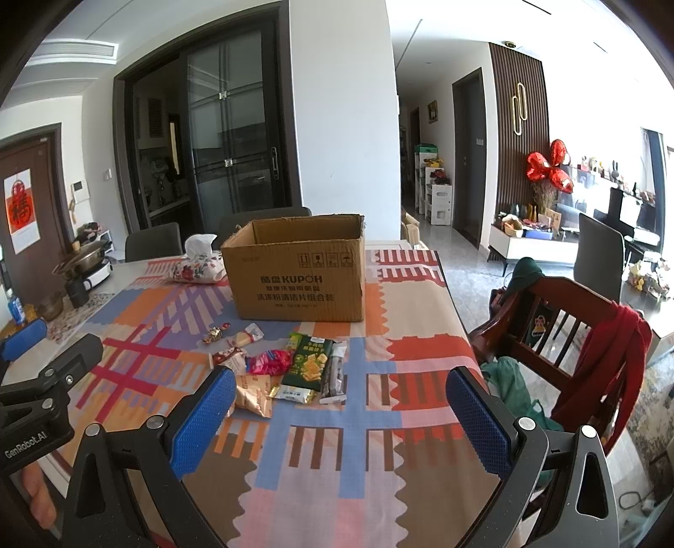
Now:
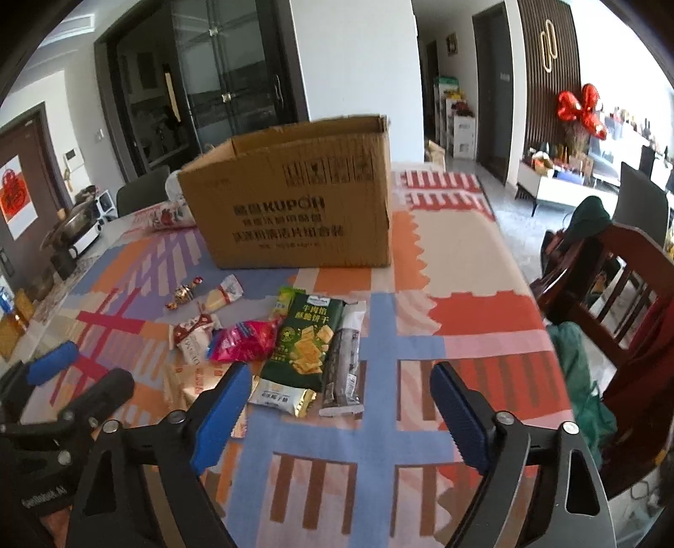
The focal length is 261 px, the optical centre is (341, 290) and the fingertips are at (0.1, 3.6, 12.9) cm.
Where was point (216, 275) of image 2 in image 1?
[239, 323]
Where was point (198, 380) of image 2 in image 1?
[244, 382]
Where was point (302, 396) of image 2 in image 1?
[308, 392]
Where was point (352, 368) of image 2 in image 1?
[339, 376]
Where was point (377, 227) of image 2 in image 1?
[354, 297]
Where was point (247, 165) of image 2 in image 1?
[274, 250]
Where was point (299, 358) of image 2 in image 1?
[306, 371]
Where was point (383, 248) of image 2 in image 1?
[358, 310]
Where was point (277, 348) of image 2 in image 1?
[292, 366]
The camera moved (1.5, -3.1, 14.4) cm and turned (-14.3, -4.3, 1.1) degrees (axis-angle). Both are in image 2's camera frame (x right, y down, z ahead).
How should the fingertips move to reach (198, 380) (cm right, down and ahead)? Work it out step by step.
Same point in image 1: (244, 382)
Lens distortion: too large to triangulate
Depth ≈ 17.0 cm
Right of the camera ≈ -11.0 cm
Down from the camera ≈ 6.9 cm
Offset = (right, down, depth) - fingertips = (-11.0, 6.9, 17.0) - (0.1, 3.6, 12.9) = (-11.1, 3.3, 4.1) cm
Between the fingers? no
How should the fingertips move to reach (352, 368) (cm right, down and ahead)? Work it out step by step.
Same point in image 1: (339, 376)
Lens distortion: small
Corrected for the turn = (339, 376) rotated by (14.3, 4.3, -1.1) degrees = (359, 308)
Shift in y = 308 - 368 = -60 px
Pixels from centre = 308 - 290 = 18 px
Depth = (focal length × move down - pixels from centre × move ahead) / shift = (261 × (-3.1) - 18 × 14.4) / (-60) = (-809.1 - 259.2) / (-60) = -1068.3 / (-60) = 17.8 cm
Right of the camera ≈ 0.8 cm
Down from the camera ≈ 5.5 cm
Offset = (right, down, depth) - fingertips = (0.8, 5.5, 17.8) - (0.1, 3.6, 12.9) = (0.7, 1.9, 4.9) cm
Between the fingers? no
